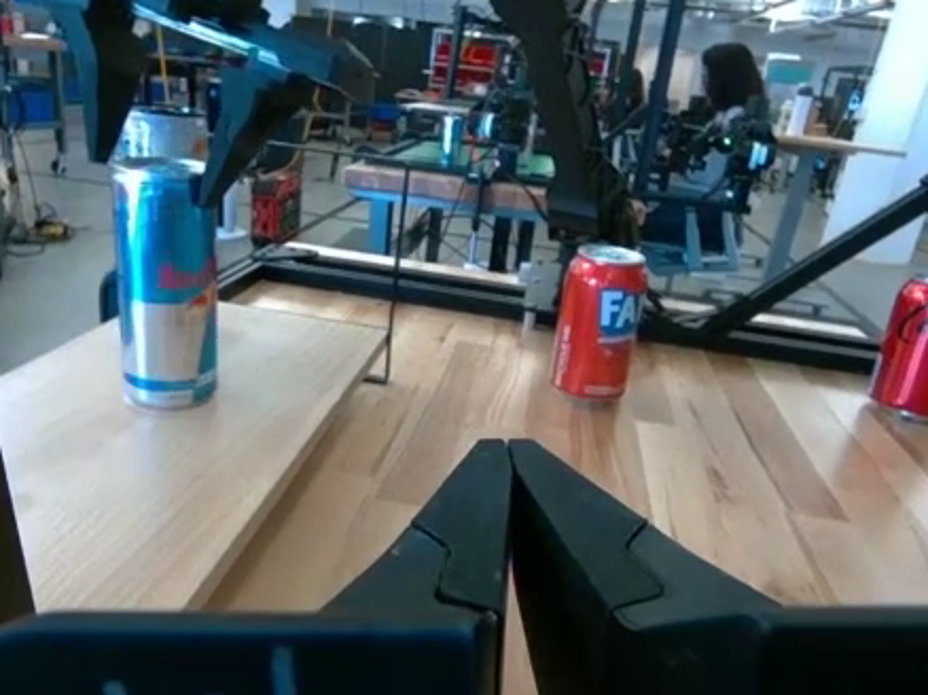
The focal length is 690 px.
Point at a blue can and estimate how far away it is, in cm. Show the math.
Pixel: (168, 248)
Edge pixels: (120, 284), (215, 280)
Apparent span = sqrt((215 - 120)**2 + (284 - 280)**2) = 95 px
Real span ~ 5.0 cm
Depth = focal length * real span / apparent span = 690 * 5.0 / 95 = 36.3 cm
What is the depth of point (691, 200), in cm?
232.7
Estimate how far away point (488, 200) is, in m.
1.860
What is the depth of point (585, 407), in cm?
57.6
